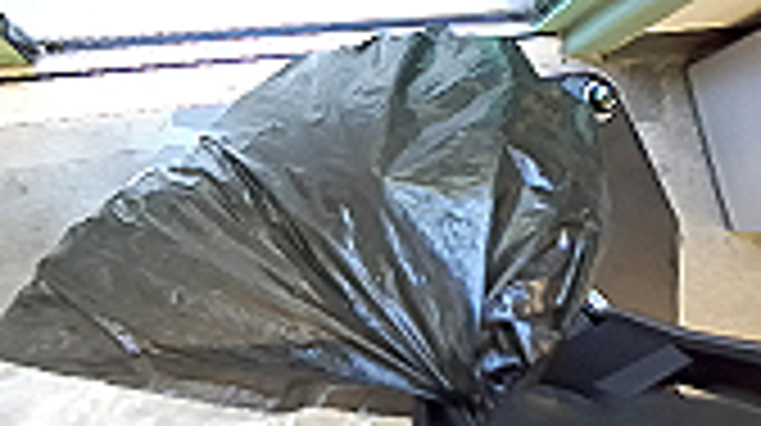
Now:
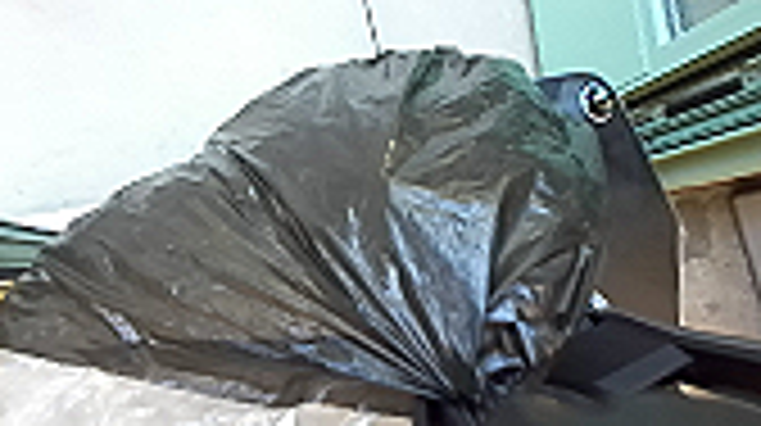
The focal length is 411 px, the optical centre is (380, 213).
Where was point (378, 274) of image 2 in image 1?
[373, 275]
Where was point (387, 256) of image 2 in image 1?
[382, 256]
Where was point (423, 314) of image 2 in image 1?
[418, 315]
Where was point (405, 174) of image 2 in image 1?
[399, 171]
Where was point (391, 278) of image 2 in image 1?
[387, 279]
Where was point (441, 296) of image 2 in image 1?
[437, 297]
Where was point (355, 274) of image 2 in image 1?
[351, 275]
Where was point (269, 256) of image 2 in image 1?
[265, 260]
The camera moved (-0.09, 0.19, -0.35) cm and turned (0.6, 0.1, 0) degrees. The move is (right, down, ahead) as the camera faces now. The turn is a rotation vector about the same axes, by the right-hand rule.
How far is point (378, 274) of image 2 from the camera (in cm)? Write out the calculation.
In image 1: (373, 275)
Lens distortion: small
Without the rotation = (373, 275) rotated by (-0.6, -0.1, 0) degrees = (372, 279)
Disparity in x = 372 − 378 = -6 px, too small to triangulate
Estimated depth ≈ 12.3 cm
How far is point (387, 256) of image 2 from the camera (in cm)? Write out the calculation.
In image 1: (382, 256)
Lens distortion: small
Without the rotation = (382, 256) rotated by (-0.6, -0.1, 0) degrees = (381, 260)
Disparity in x = 381 − 387 = -6 px, too small to triangulate
Estimated depth ≈ 12.5 cm
